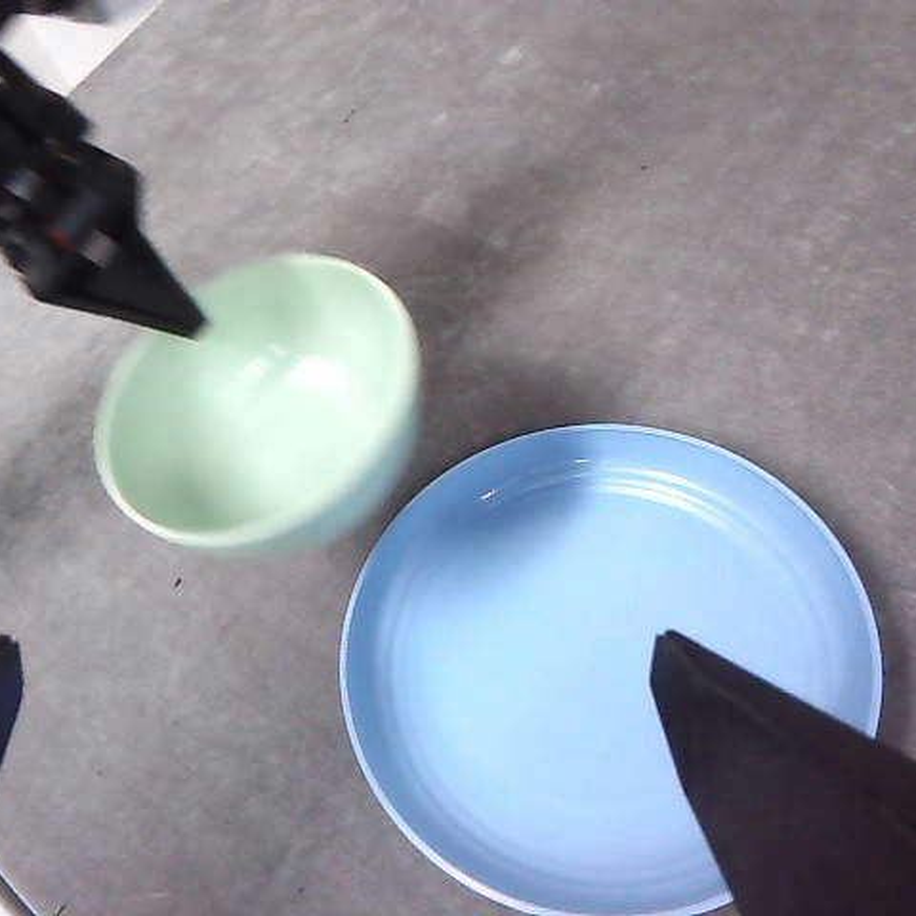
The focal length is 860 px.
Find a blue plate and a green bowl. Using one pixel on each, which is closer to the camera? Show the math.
Blue plate: pixel (607, 657), depth ≈ 34.8 cm
Green bowl: pixel (262, 409), depth ≈ 41.3 cm
Comparison: 34.8 < 41.3
Closer to the camera: blue plate
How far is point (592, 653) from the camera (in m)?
0.35
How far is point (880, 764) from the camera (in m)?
0.08
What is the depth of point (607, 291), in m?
0.46
